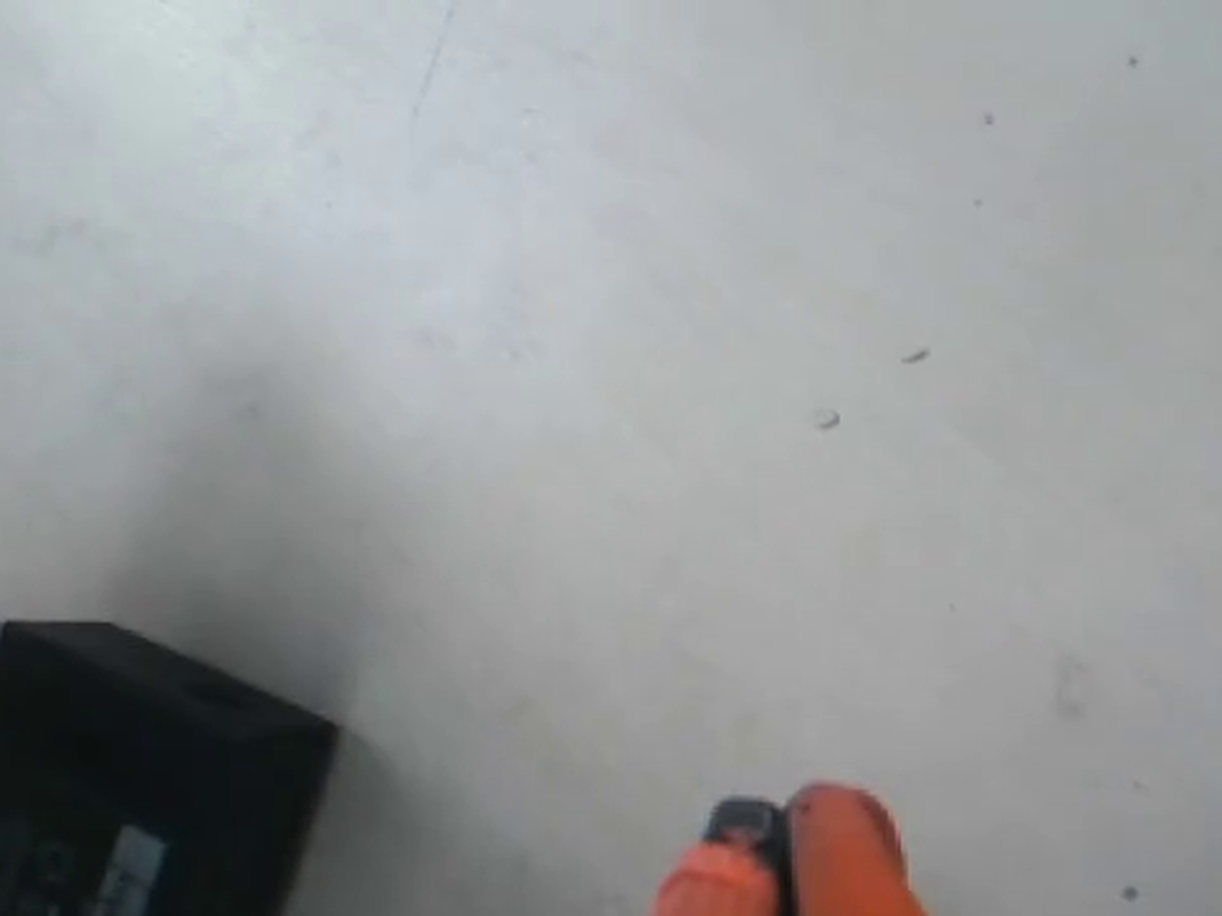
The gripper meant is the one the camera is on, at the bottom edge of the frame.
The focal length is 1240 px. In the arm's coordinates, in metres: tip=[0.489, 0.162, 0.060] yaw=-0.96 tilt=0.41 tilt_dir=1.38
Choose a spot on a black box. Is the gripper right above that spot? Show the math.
Black box: pixel (155, 785)
Going straight down, the gripper lands at: (928, 728)
Error right in the image ≈ -0.123 m
Error up in the image ≈ -0.014 m
Image right, in the arm's axes = (cos(yaw), sin(yaw)) = (cos(-0.96), sin(-0.96)) = (0.574, -0.819)
Image up, in the arm's axes = (-sin(yaw), cos(yaw)) = (0.819, 0.574)
Move = error right * image right + error up * image up = -0.123 * (0.574, -0.819) + (-0.014) * (0.819, 0.574) = (-0.082, 0.093) m
Target = tip + move = (0.489, 0.162) + (-0.082, 0.093) = (0.407, 0.255) m
Distance to move = sqrt((-0.082)^2 + 0.093^2) = 0.124 m
Lined up (within 0.02 m)? 0.124 >= 0.02, so no
